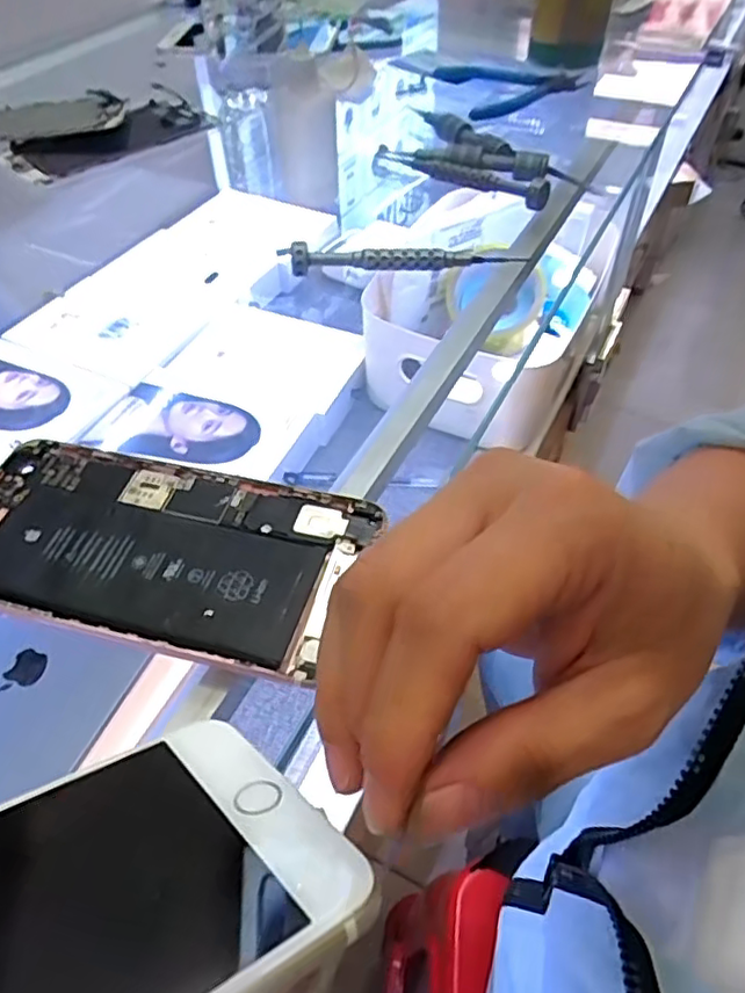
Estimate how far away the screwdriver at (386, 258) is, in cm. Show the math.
Opposite edges: (291, 259), (525, 259)
Physical size parallel to the image plane ≈ 12.7 cm
Size in pixels = 525 - 291 = 234 px
Focal length ≈ 680 px
Distance from the camera = focal length × physical size / size in pixels = 680 × 12.7 / 234 = 36.9 cm
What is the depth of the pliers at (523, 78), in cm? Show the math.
Opposite edges: (431, 77), (589, 77)
Physical size parallel to the image plane ≈ 13.2 cm
Size in pixels = 589 - 431 = 158 px
Distance from the camera = focal length × physical size / size in pixels = 680 × 13.2 / 158 = 56.8 cm
